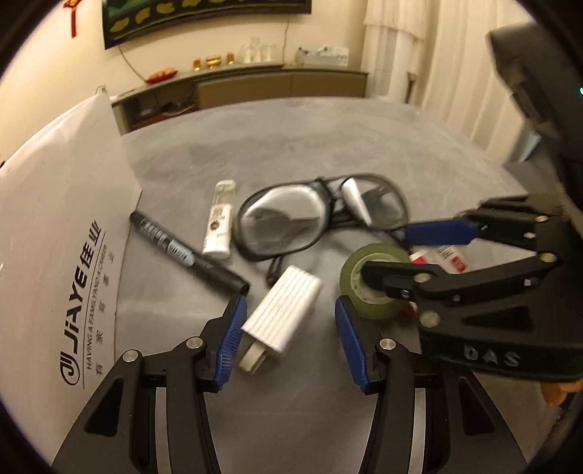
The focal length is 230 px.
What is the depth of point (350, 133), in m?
0.29
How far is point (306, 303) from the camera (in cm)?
10.2
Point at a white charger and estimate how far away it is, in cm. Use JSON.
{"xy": [282, 310], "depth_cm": 9.9}
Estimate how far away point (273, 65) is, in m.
1.05
